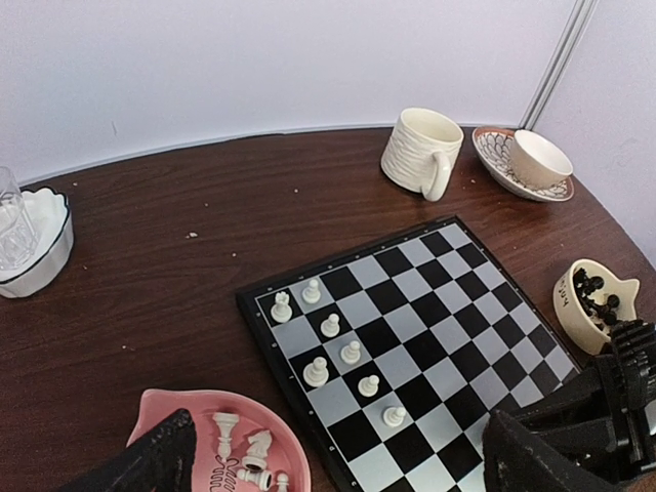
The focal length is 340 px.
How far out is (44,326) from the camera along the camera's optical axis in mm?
249

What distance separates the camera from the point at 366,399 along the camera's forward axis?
256mm

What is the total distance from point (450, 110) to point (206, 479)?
2.335ft

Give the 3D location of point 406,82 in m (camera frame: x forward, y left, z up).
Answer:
(0.549, -0.122, 0.306)

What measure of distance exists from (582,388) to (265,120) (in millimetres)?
524

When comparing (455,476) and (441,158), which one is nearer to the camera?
(455,476)

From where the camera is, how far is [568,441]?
0.518 ft

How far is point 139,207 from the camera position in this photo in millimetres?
364

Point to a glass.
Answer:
(30, 231)

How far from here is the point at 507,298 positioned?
0.344 m

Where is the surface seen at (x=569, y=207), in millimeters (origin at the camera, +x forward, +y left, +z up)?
(528, -423, 88)

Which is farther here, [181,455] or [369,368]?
[369,368]

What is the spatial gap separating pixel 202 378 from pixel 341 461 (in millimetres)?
130

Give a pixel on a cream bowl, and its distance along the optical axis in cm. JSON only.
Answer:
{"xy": [595, 303], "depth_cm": 35.5}

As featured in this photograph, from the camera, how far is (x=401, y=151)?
42.6cm

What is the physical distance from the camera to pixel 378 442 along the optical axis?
0.235m

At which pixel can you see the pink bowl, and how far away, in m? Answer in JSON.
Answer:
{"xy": [210, 409], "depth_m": 0.226}

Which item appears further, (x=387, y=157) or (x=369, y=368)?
(x=387, y=157)

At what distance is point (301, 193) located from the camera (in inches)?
16.55

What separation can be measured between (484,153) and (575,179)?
26.2 cm

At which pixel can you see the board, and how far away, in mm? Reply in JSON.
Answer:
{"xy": [431, 309], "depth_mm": 320}
